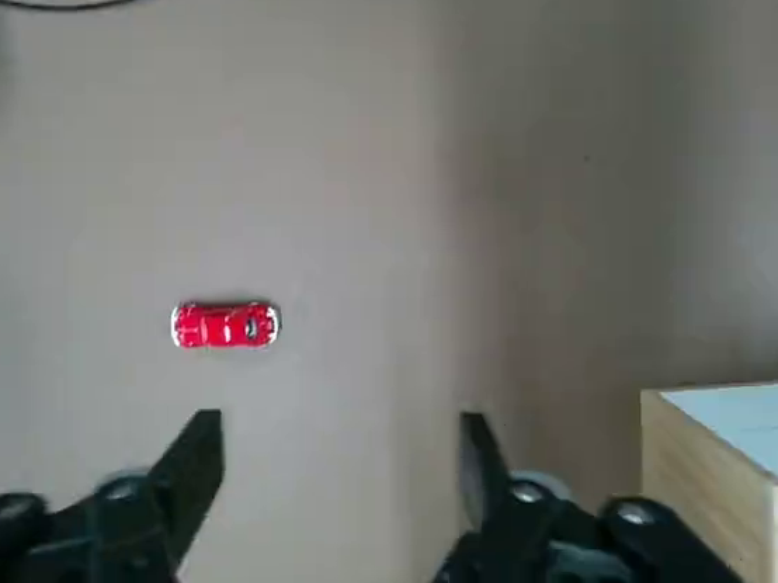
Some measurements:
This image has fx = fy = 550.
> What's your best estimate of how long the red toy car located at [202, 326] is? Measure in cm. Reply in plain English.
Taking its longest dimension, the red toy car located at [202, 326] measures about 11.8cm.
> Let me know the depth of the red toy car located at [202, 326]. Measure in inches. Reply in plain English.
In this image, the depth of the red toy car located at [202, 326] is roughly 23.1in.
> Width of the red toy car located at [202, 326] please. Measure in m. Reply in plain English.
For the red toy car located at [202, 326], the width is 0.042m.
